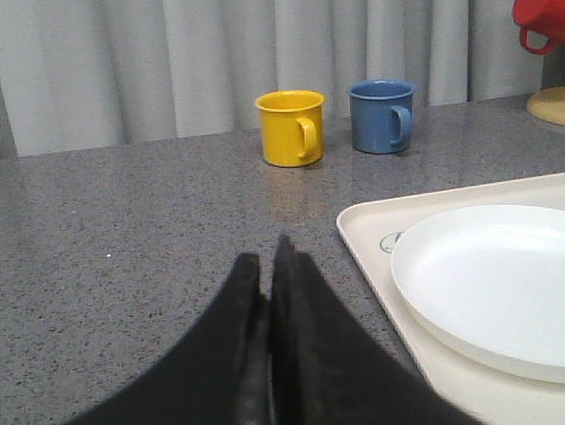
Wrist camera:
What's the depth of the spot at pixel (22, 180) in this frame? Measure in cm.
About 67.2 centimeters.

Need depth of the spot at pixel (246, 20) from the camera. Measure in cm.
About 73.2 centimeters from the camera.

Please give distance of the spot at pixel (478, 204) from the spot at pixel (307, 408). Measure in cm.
48.6 centimeters or so.

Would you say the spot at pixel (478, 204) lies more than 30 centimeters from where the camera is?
Yes.

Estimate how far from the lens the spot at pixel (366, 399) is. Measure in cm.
Around 7.0 centimeters.

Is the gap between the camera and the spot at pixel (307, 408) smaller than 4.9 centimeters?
No.

